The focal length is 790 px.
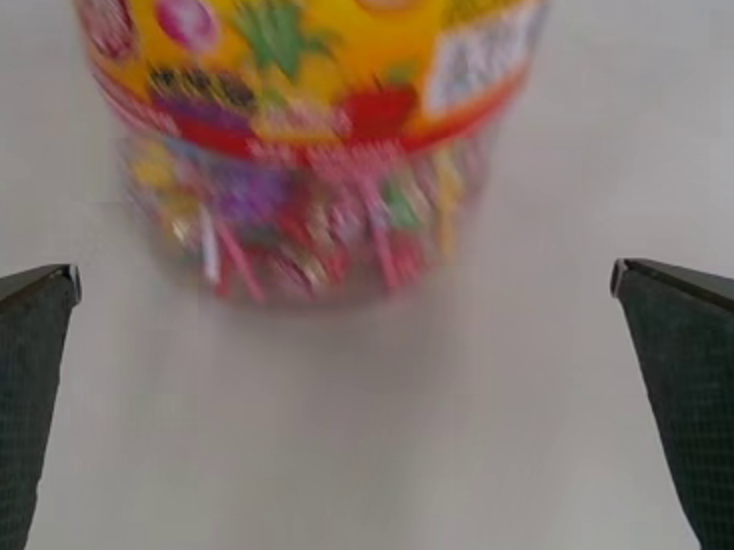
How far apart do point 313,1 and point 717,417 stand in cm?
12.3

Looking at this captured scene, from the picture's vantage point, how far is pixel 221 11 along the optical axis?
170 mm

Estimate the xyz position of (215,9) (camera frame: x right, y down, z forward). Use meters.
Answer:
(-0.034, -0.059, 0.170)

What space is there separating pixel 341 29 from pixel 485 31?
38mm

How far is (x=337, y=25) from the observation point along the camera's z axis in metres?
0.17

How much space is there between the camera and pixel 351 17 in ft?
0.57

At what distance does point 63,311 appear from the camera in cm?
9.8

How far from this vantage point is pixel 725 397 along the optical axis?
0.266ft

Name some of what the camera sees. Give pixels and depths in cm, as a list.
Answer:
- jar (307,15): 17.1 cm

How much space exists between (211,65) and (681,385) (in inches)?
5.18

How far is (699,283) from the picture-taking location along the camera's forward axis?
90 mm

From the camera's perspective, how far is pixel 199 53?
0.18 m

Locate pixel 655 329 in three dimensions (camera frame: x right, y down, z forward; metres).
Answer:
(0.034, 0.006, 0.097)

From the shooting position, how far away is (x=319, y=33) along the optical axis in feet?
0.57
